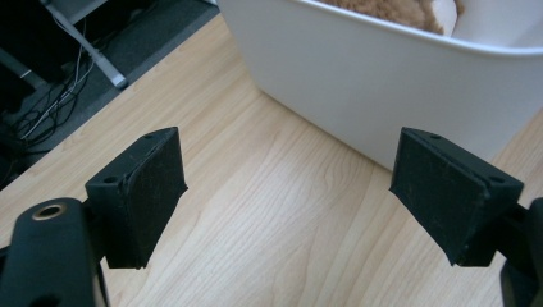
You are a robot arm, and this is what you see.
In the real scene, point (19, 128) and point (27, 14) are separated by 0.6 meters, point to point.
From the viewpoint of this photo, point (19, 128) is 1.5 meters away.
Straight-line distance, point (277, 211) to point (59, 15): 1.8 meters.
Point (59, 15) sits 1.4 meters from the camera.
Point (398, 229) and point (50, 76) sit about 2.1 meters from each other.
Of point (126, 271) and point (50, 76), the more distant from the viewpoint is point (50, 76).
